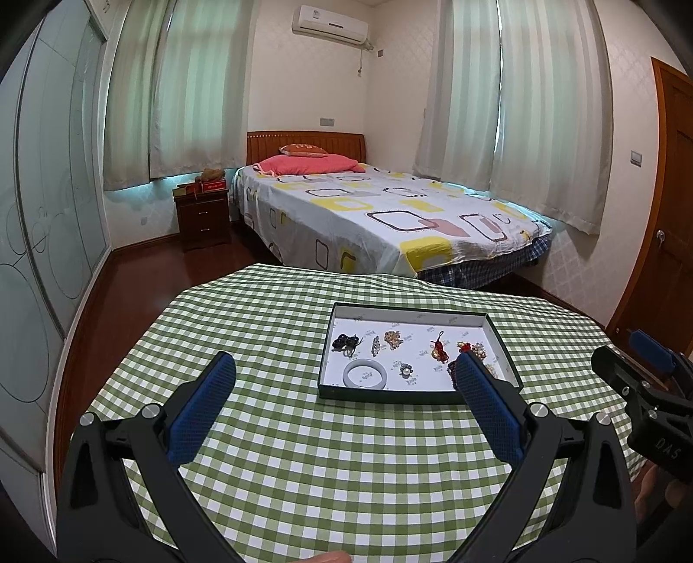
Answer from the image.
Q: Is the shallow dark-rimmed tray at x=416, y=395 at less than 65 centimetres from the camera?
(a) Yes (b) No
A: a
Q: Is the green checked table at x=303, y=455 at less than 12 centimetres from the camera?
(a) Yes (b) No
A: b
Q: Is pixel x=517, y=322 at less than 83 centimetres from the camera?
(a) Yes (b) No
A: a
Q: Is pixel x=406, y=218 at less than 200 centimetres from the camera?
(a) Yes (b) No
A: a
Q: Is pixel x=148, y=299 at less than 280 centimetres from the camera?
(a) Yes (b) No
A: a
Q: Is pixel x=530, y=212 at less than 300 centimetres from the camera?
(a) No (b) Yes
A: b
